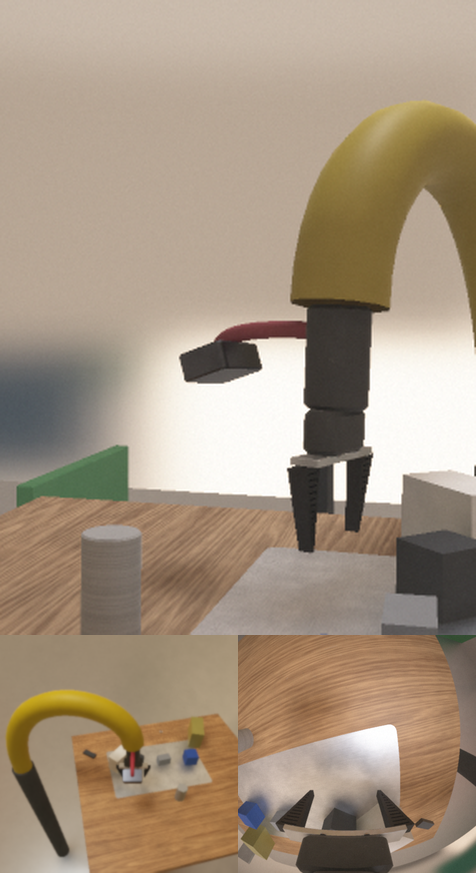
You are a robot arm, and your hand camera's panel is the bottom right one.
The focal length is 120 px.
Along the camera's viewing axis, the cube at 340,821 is 6.6 in out.
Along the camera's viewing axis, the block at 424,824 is 8.2 in out.
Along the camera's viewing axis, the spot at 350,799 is 7.1 in out.
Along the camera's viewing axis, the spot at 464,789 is 56.1 in out.
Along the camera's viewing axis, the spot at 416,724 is 5.7 in out.
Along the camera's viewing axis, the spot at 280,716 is 5.2 in out.
